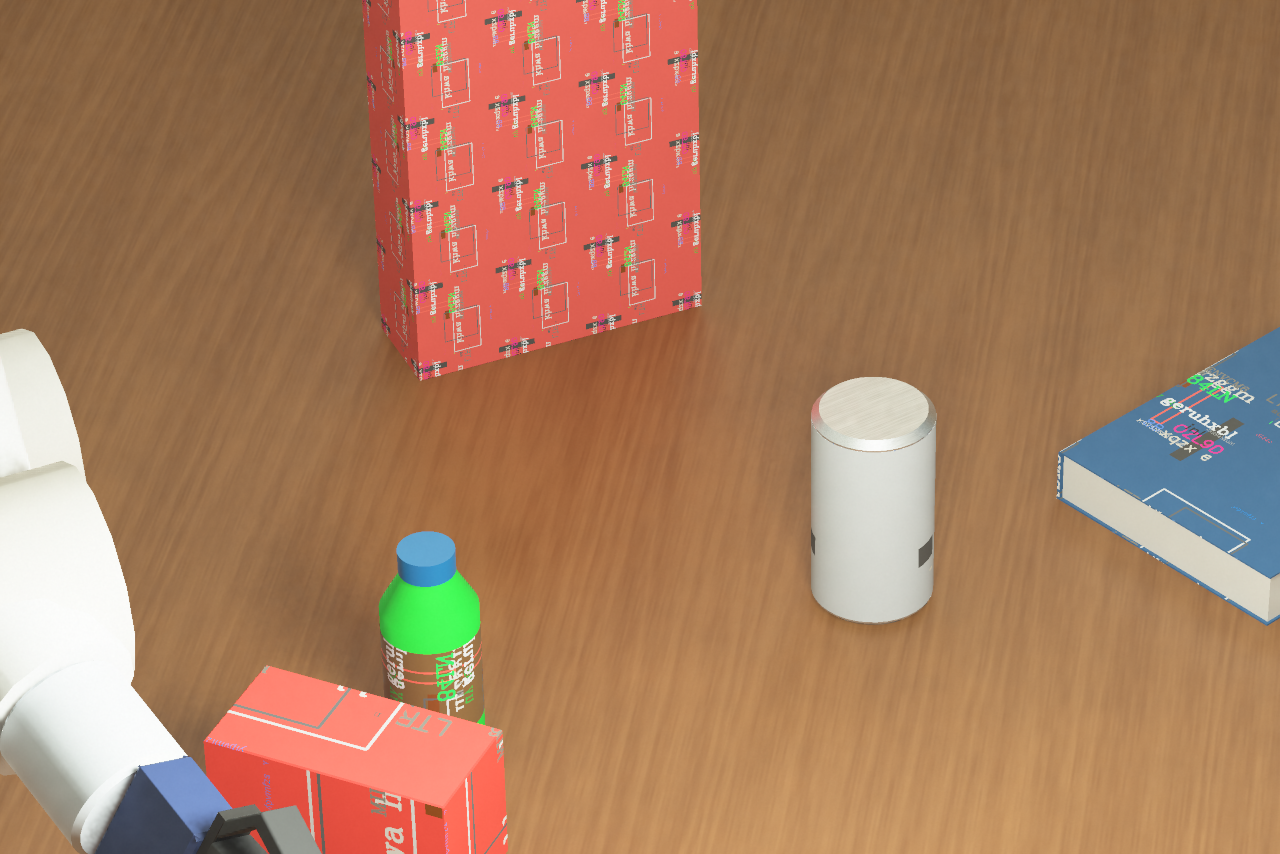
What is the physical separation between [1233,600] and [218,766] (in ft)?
1.871

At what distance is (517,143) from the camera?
2.789 meters

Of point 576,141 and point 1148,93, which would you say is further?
point 1148,93

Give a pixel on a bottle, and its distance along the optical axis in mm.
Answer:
(432, 631), 2523 mm

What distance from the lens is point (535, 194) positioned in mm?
2814

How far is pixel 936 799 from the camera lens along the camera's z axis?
253.8 cm

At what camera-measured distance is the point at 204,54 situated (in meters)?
3.152

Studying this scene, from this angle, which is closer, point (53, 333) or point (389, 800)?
point (389, 800)

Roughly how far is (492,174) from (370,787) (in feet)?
1.593

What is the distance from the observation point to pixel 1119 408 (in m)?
2.816

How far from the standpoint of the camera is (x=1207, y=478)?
8.875 feet

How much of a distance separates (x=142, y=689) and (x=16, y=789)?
3.95 inches

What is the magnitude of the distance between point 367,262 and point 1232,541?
0.586m

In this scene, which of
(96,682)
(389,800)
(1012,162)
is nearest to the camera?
(96,682)

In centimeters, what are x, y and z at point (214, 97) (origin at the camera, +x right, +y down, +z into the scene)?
(-26.7, -20.7, 311.0)

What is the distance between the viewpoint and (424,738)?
246.0 centimetres

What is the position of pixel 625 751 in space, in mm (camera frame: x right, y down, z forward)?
(-8, 169, 2575)

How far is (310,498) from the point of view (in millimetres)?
2761
